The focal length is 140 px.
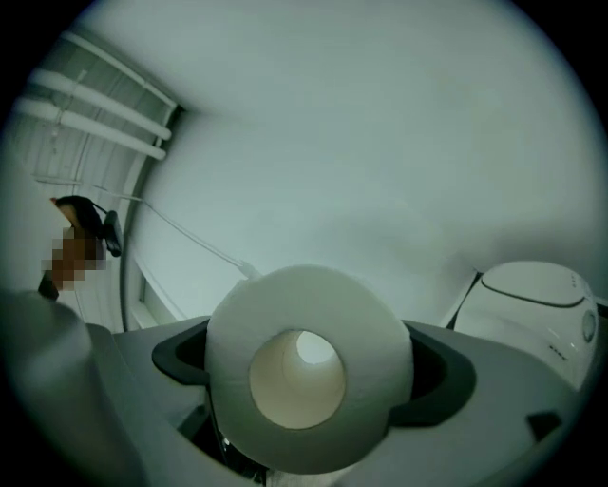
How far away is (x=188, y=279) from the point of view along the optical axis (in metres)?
0.96

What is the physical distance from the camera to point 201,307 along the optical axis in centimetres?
91.6

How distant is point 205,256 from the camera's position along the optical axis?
2.688ft

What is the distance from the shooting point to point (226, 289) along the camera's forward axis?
2.543 ft

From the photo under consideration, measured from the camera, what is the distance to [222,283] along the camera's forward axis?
77.7 cm
